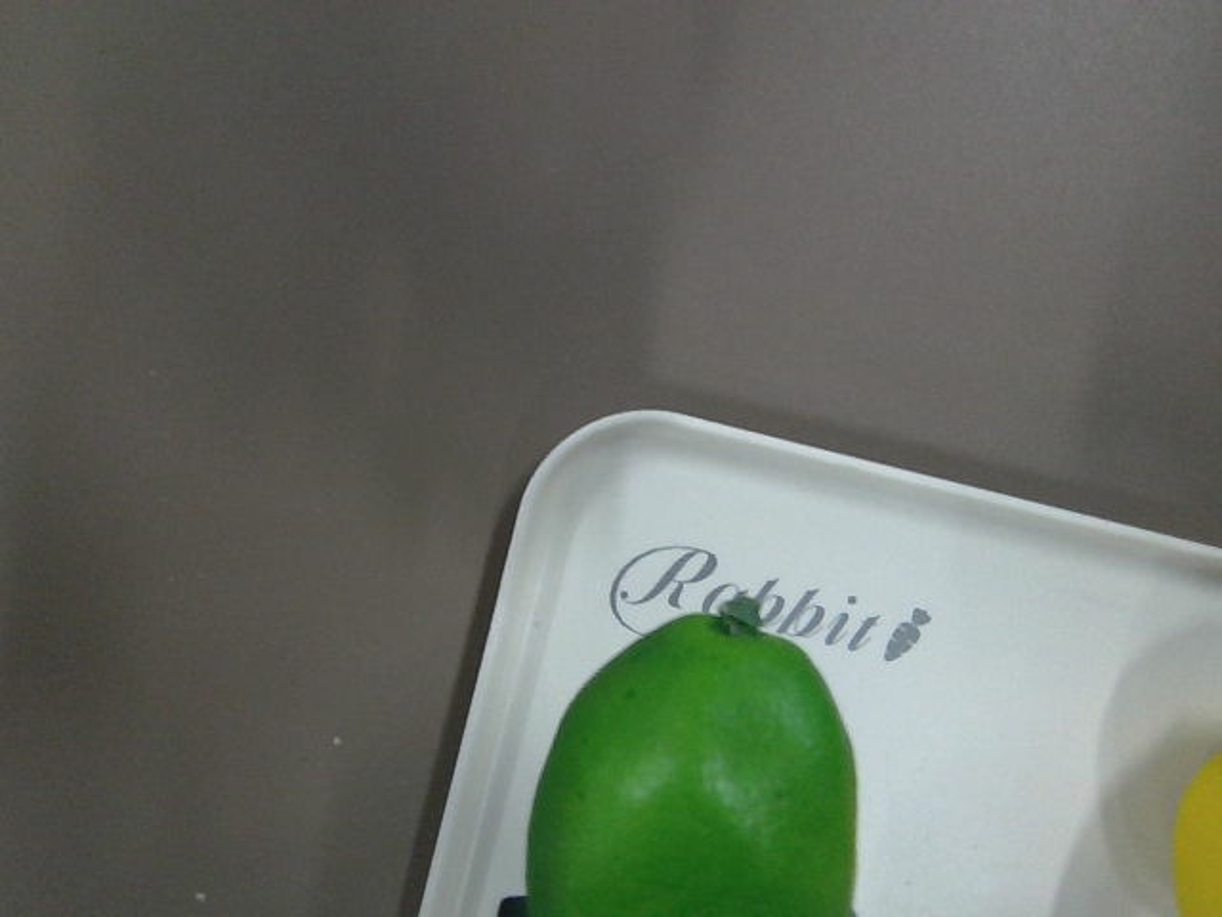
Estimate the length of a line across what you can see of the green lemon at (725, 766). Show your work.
True span ≈ 5.1 cm
Edge pixels: (545, 766), (854, 766)
Span in the image = 854 − 545 = 309 px
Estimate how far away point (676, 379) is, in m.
0.243
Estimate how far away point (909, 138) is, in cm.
23.6
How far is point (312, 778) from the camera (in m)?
0.257
